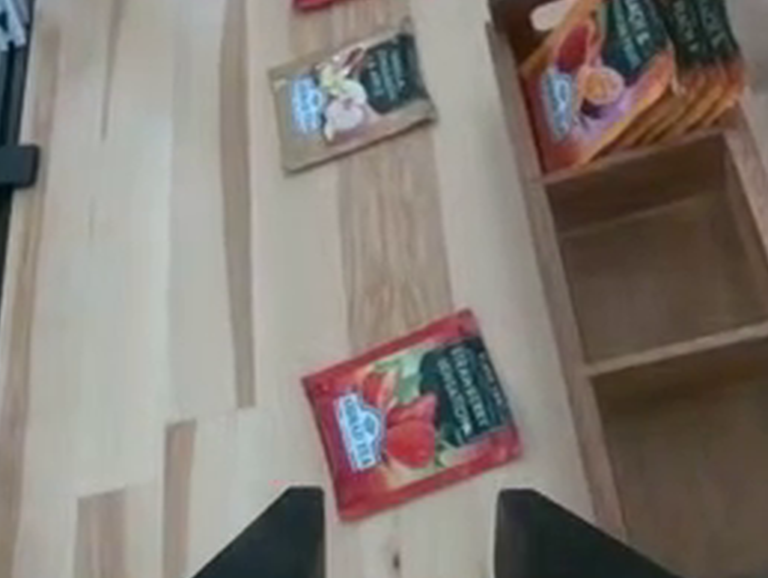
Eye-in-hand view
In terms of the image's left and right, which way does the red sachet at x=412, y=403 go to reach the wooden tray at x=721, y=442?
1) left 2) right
2) right
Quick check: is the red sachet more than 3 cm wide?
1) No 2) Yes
2) Yes
